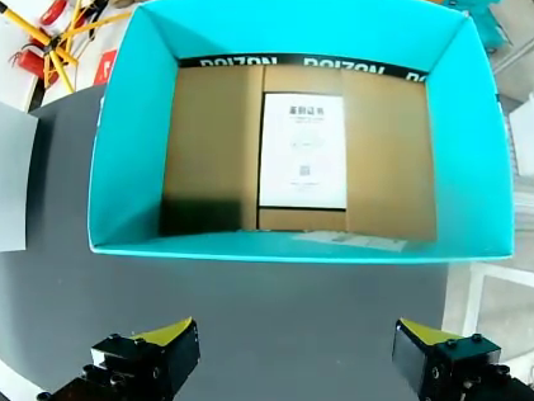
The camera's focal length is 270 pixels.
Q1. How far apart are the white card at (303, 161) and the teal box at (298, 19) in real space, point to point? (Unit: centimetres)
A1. 18.9 cm

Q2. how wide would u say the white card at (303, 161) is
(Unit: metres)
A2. 0.113 m

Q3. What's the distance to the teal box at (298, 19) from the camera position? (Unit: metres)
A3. 0.245 m

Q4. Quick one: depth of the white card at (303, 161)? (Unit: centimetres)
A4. 34.7 cm

